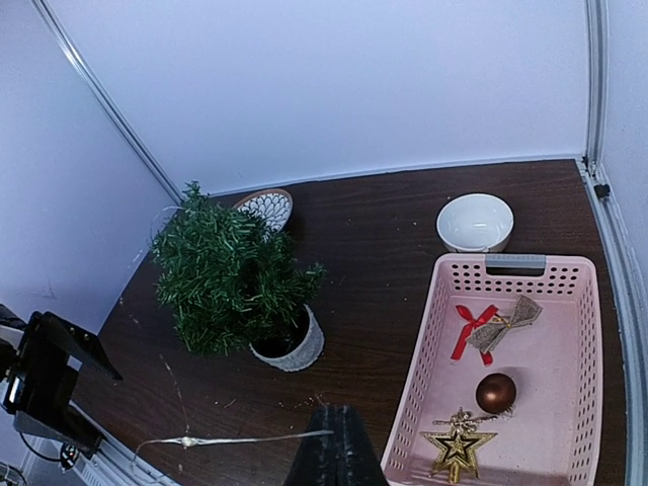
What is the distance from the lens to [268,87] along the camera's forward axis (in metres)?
0.698

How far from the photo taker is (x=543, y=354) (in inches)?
14.23

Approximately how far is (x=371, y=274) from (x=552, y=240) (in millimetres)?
308

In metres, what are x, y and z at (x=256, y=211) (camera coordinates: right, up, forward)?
(-0.174, 0.071, 0.812)

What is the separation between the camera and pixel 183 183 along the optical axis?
1048 mm

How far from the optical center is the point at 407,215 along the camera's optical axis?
2.068 ft

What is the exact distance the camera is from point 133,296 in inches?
31.94

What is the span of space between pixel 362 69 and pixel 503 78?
0.270m

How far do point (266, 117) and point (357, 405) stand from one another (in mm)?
641

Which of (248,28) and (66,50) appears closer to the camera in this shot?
(248,28)

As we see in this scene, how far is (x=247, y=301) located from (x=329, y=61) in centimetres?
50.6

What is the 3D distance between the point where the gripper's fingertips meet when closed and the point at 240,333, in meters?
0.277

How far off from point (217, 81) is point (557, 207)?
757mm

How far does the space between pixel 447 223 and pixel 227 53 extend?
57.5cm

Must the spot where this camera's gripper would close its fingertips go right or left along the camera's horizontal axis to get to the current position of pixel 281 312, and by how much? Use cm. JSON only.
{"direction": "left", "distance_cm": 5.4}

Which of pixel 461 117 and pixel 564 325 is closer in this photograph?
pixel 564 325

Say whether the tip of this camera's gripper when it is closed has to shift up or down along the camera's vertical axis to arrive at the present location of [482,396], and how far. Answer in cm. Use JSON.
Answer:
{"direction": "down", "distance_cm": 12.1}

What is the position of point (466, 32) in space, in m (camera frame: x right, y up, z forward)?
(0.238, 0.361, 0.490)

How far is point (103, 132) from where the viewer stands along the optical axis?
845 millimetres

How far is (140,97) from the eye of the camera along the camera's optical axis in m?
0.808

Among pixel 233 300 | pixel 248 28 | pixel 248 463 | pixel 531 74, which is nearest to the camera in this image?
pixel 233 300

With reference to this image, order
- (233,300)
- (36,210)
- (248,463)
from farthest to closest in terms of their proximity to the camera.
(36,210) → (248,463) → (233,300)

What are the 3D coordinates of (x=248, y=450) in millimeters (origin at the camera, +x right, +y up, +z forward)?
(-117, -304, 426)

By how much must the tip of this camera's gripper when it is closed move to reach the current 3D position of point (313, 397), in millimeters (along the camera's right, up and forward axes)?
(-24, -168, 361)

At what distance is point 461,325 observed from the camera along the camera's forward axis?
0.438 m

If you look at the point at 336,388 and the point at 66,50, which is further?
the point at 66,50

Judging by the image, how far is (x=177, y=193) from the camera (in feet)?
3.587
